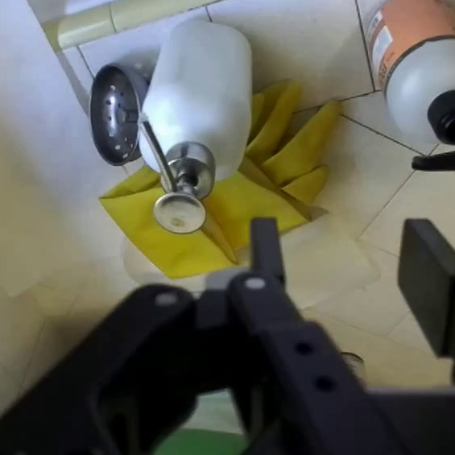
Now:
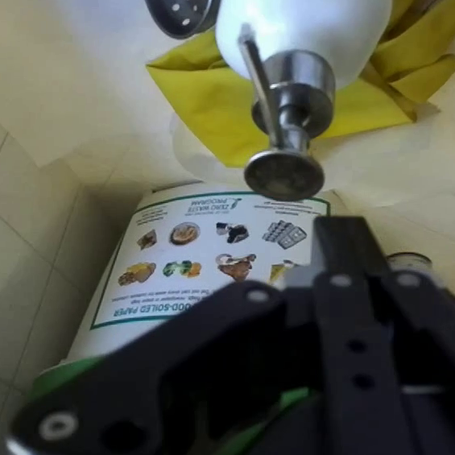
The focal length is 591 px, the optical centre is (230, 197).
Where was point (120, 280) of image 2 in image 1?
hidden
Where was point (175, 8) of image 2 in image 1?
[117, 147]
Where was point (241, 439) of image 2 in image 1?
on the gripper
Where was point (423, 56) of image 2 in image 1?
[301, 167]
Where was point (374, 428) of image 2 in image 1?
on the gripper
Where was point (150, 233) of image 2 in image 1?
hidden
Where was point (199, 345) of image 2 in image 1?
on the gripper
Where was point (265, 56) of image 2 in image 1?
[168, 148]
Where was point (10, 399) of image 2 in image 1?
out of view
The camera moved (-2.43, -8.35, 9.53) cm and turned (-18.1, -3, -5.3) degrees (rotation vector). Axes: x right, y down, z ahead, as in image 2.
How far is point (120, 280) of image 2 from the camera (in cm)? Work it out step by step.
Match in image 1: hidden, so can't triangulate
Depth by eye ≈ 50.1 cm
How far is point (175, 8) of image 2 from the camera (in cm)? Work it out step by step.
Match in image 1: (117, 147)
Lens distortion: small
With the camera's turn undone = (117, 147) rotated by (18.1, 3, 5.3) degrees = (155, -61)
Disparity in y = -61 - 8 = -69 px
Pixels from centre = -61 - 197 = -258 px
Depth = (focal length × move down - pixels from centre × move ahead) / disparity = (591 × (-8.35) - (-258) × 9.53) / (-69) = (-4934.85 - (-2458.74)) / (-69) = -2476.11 / (-69) = 35.9 cm
